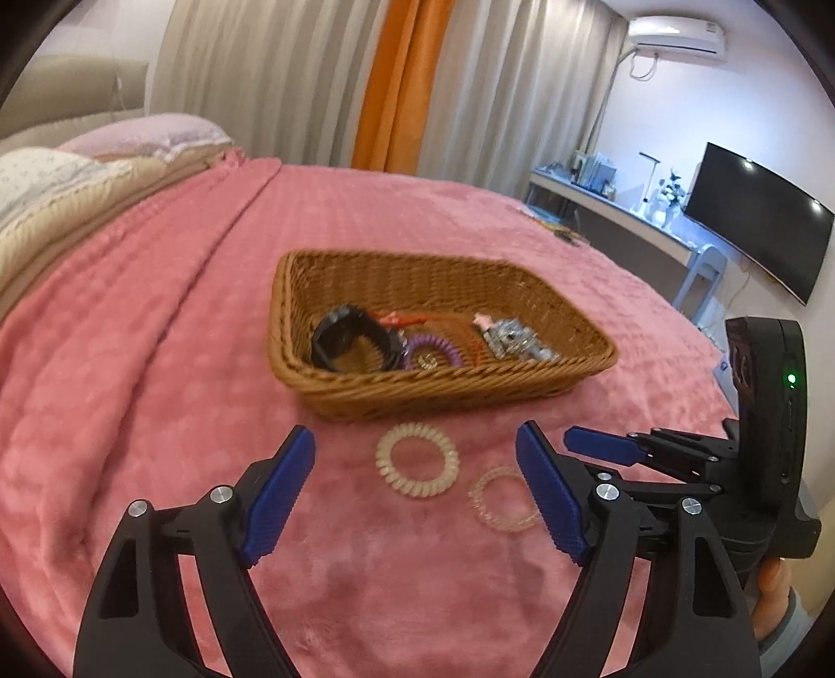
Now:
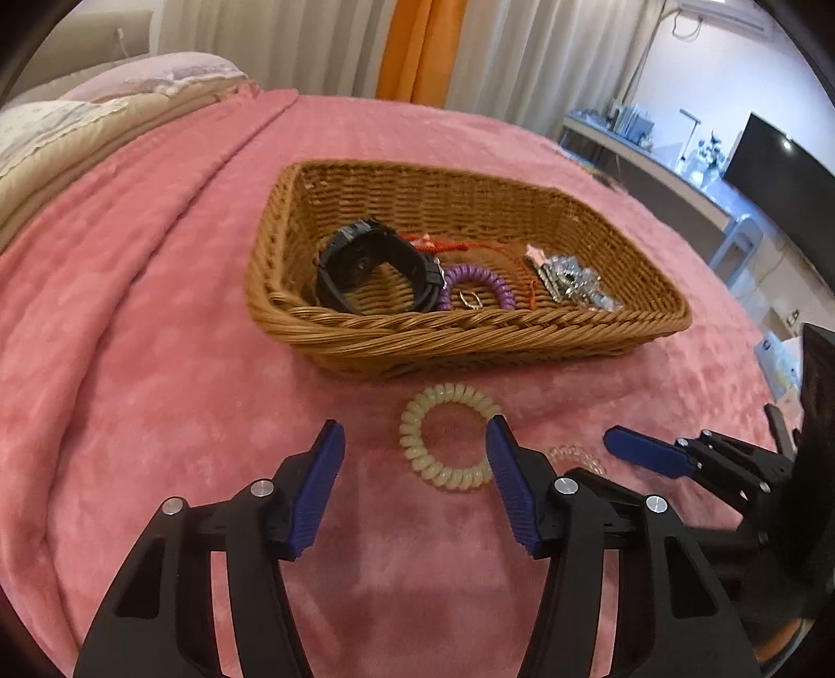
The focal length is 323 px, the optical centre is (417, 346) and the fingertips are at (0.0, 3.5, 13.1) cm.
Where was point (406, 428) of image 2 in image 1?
[380, 454]
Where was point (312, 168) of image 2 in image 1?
[302, 257]
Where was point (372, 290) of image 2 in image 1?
[352, 357]
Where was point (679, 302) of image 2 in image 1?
[607, 345]
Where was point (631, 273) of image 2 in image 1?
[567, 326]
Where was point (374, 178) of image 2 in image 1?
[351, 264]
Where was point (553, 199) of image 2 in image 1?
[501, 270]
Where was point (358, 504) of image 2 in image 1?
[347, 508]
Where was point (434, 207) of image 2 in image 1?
[400, 286]
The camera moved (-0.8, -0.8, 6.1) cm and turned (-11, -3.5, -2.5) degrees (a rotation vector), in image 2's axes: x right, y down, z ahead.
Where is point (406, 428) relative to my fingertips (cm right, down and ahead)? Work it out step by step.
In image 1: (380, 454)
Lens distortion: too large to triangulate
Depth by eye ≈ 14.2 cm
Right of the camera = (x − centre x) × depth / focal length = (406 − 417) × 14.2 / 323 = -0.5 cm
Down from the camera = (y − centre y) × depth / focal length = (428 − 346) × 14.2 / 323 = 3.6 cm
Offset = (right, down, depth) − fingertips = (-0.5, 3.6, 14.2) − (0.0, 3.5, 13.1) = (-0.5, 0.1, 1.1) cm
Between the fingers? maybe
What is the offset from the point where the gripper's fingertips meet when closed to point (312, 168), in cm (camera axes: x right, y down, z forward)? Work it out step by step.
In image 1: (302, 257)
Lens distortion: too large to triangulate
Depth by eye ≈ 20.3 cm
Right of the camera ≈ -7.7 cm
Down from the camera ≈ -13.1 cm
Offset = (right, down, depth) − fingertips = (-7.7, -13.1, 20.3) − (0.0, 3.5, 13.1) = (-7.7, -16.6, 7.2) cm
Between the fingers? no
